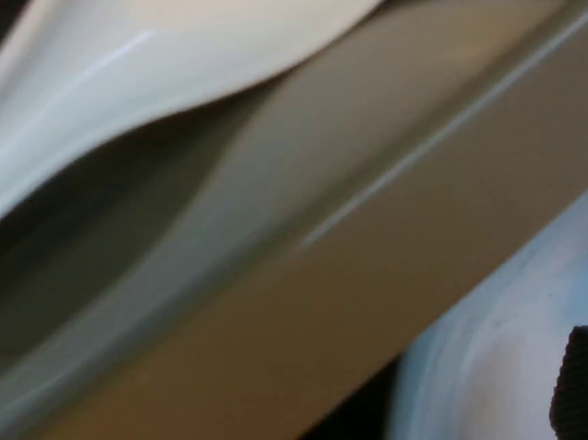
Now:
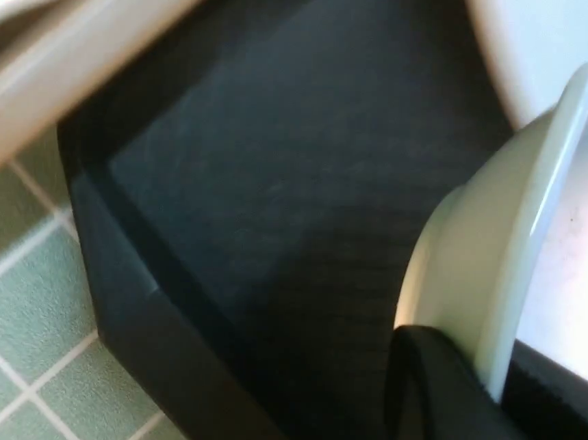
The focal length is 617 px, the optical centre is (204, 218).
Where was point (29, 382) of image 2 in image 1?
out of view
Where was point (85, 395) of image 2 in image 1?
out of view
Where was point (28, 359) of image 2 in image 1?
out of view
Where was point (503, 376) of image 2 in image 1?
on the gripper
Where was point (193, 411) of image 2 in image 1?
out of view
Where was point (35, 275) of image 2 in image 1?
out of view
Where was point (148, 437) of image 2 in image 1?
out of view
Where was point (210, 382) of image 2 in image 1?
out of view
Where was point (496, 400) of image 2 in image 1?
on the gripper
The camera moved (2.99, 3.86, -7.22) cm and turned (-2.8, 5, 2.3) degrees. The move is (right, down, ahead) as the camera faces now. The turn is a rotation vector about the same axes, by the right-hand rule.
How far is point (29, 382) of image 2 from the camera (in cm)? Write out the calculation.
Match in image 1: out of view, so can't triangulate
Depth by eye: about 21.0 cm
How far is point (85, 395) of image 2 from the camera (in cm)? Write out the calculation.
Match in image 1: out of view, so can't triangulate
Depth by eye: about 21.4 cm
